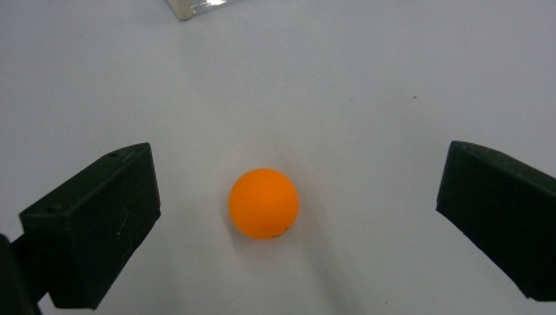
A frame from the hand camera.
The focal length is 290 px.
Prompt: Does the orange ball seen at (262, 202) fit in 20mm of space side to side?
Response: No.

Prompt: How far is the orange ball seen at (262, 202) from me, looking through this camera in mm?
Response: Around 150mm.

